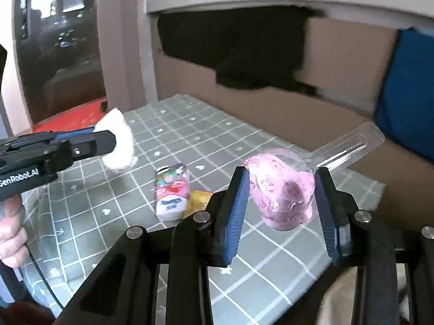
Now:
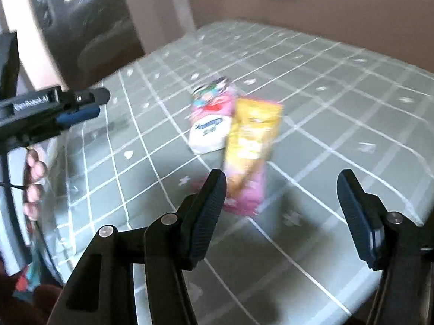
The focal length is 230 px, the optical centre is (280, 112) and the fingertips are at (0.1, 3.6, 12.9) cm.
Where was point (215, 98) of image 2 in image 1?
[175, 181]
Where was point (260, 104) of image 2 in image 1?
[207, 195]
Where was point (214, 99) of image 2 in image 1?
[174, 182]
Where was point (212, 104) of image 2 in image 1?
[173, 186]
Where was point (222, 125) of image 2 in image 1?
[180, 204]
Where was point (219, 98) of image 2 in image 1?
[178, 182]
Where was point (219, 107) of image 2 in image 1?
[178, 190]
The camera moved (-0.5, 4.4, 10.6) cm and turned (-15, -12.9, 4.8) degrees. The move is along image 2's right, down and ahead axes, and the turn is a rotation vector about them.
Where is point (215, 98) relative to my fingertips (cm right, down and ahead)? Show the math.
Same point in image 1: (175, 181)
Lens distortion: too large to triangulate
Estimated depth ≈ 25.8 cm
Right of the camera ≈ -7.5 cm
Down from the camera ≈ -1.7 cm
Offset = (right, down, depth) - fingertips = (-7.5, -1.7, 25.8) - (0.1, 3.6, 12.9) = (-7.6, -5.3, 12.9) cm
Between the fingers? no
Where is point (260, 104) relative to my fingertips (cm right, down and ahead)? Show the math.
Same point in image 1: (207, 195)
Lens distortion: too large to triangulate
Estimated depth ≈ 21.2 cm
Right of the camera = (x - centre x) · depth / focal length = (260 - 280) · 21.2 / 230 = -1.8 cm
Down from the camera = (y - centre y) · depth / focal length = (104 - 112) · 21.2 / 230 = -0.7 cm
Offset = (right, down, depth) - fingertips = (-1.8, -0.7, 21.2) - (0.1, 3.6, 12.9) = (-1.9, -4.3, 8.3) cm
Between the fingers? no
